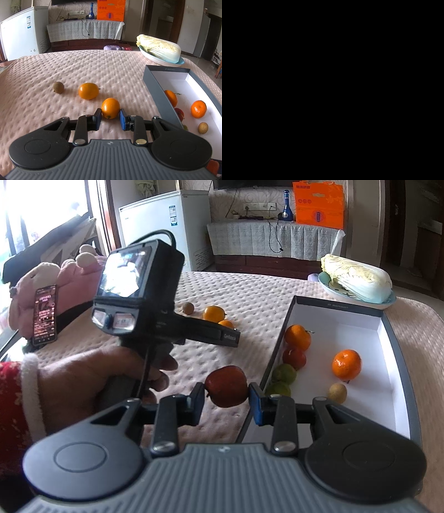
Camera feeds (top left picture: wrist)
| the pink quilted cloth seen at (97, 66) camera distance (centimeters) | 29.5 |
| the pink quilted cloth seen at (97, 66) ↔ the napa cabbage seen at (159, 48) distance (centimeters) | 24.7 |
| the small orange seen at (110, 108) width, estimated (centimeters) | 2.8 |
